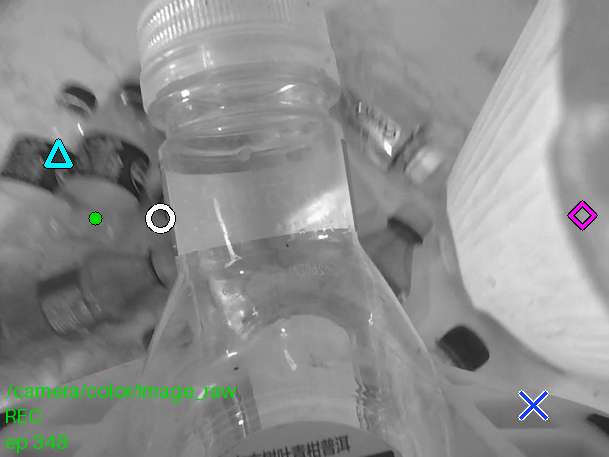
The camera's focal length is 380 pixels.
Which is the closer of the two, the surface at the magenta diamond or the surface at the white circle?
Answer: The surface at the magenta diamond.
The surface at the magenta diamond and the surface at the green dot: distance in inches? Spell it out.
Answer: Fourteen inches.
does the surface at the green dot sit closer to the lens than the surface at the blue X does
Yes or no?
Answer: No.
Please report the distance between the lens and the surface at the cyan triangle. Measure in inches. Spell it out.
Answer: Twelve inches.
